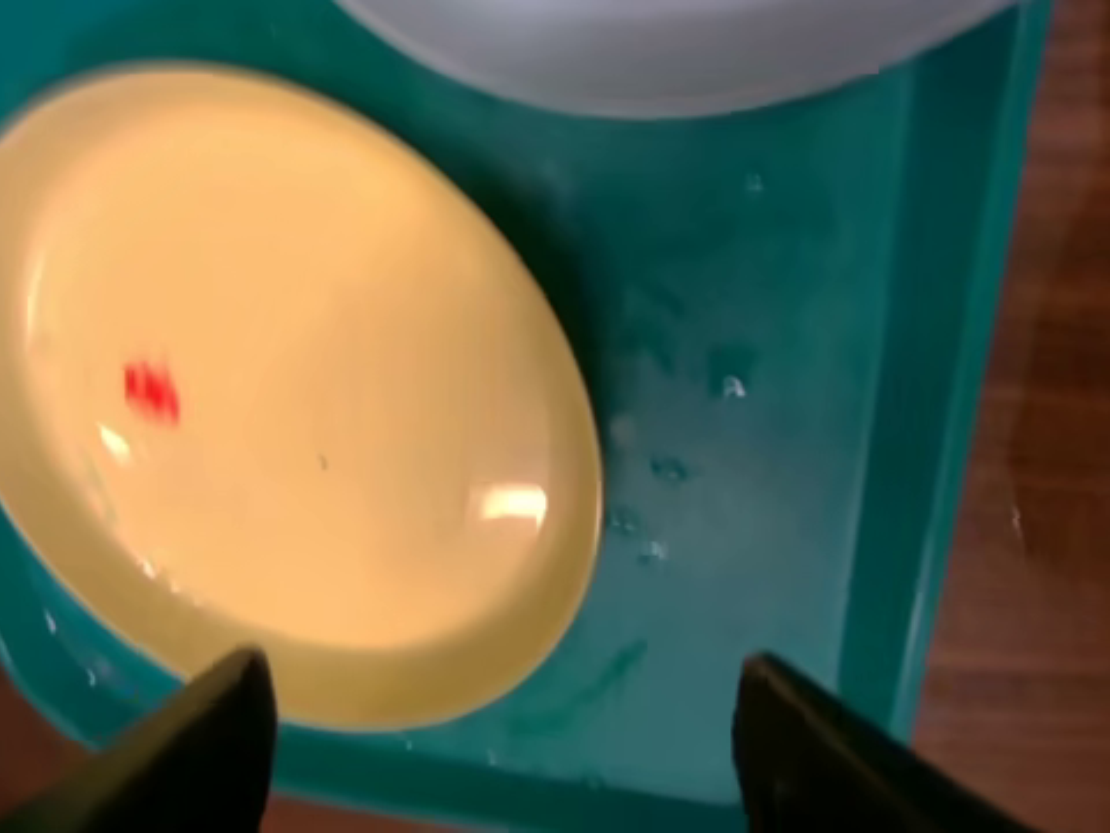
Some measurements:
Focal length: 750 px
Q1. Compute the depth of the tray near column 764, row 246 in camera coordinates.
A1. Around 16 centimetres.

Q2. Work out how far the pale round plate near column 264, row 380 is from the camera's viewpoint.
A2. Its depth is about 21 centimetres.

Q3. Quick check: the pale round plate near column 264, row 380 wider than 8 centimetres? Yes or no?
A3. yes

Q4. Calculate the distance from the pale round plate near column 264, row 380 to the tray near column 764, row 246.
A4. It comes to 13 centimetres.

